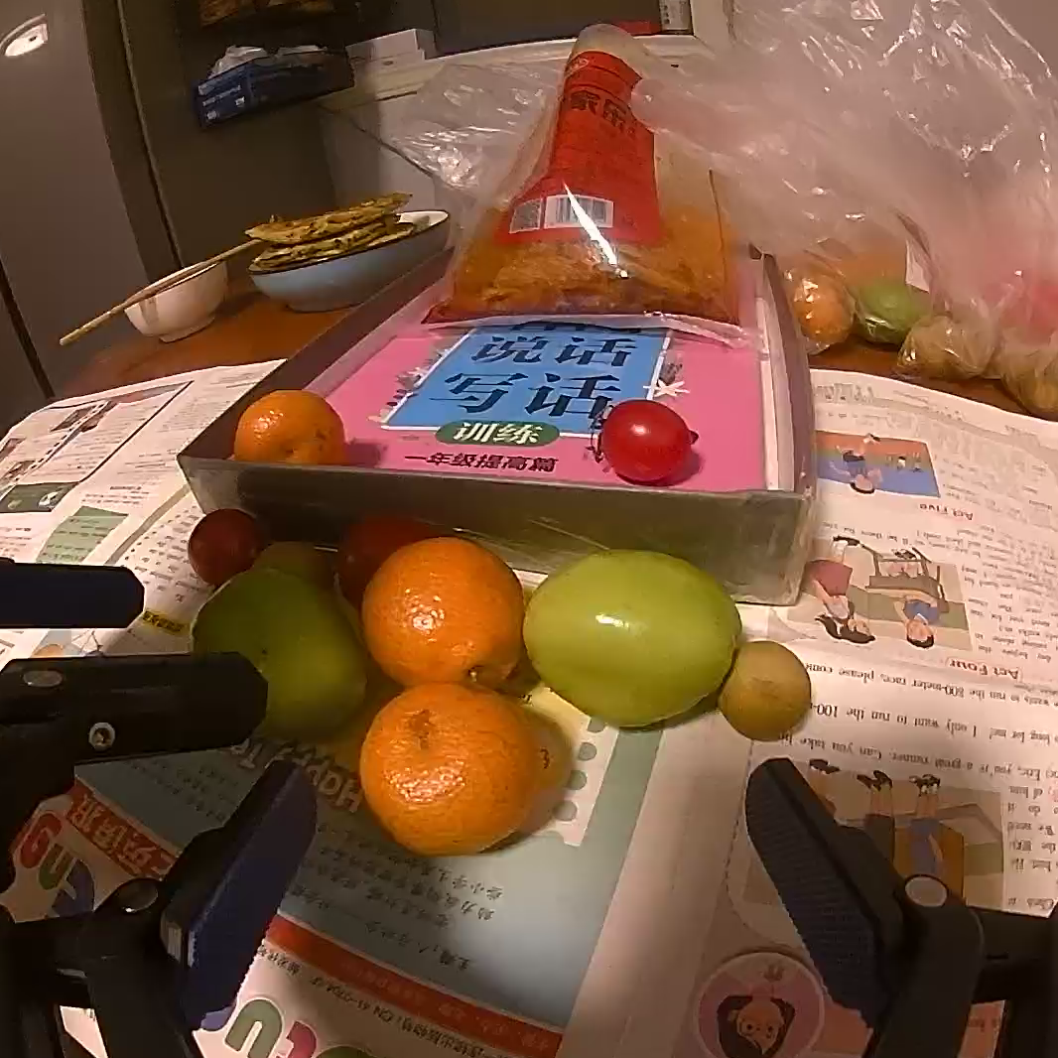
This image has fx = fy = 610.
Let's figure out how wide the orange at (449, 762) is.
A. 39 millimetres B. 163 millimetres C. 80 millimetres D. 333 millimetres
A. 39 millimetres
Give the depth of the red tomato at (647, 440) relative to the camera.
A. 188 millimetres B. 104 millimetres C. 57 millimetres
A. 188 millimetres
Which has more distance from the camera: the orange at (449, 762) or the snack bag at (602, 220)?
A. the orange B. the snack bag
B. the snack bag
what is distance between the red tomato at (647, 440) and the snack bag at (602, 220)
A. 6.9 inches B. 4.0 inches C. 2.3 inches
A. 6.9 inches
